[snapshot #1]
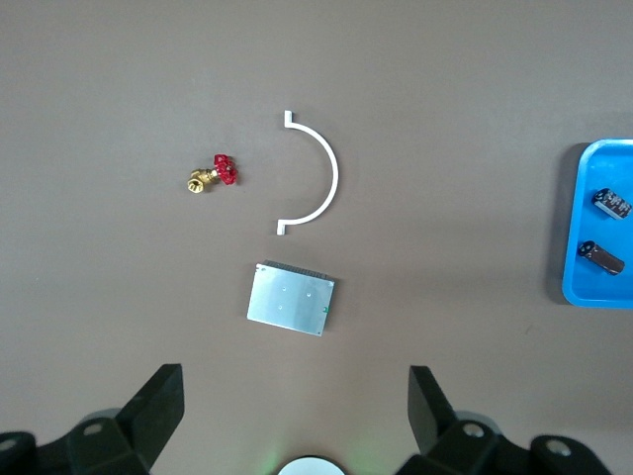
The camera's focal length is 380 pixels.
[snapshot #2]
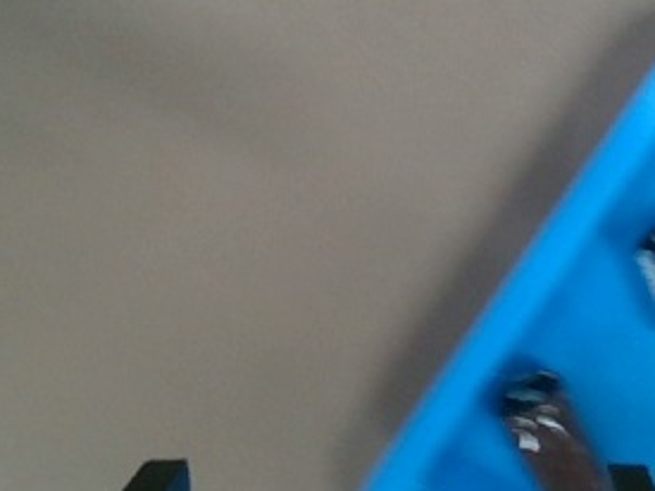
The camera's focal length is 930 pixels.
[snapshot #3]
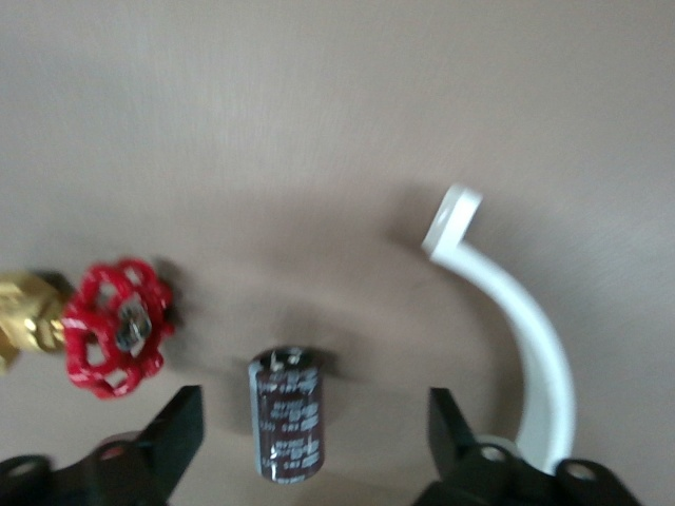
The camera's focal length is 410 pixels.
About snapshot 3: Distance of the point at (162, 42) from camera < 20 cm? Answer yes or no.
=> Yes.
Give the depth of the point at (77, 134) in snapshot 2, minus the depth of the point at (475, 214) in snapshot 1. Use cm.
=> -26.7 cm.
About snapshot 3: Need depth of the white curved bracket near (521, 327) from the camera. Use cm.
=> 15.7 cm.
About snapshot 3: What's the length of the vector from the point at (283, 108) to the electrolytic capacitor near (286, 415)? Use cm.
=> 12.0 cm.
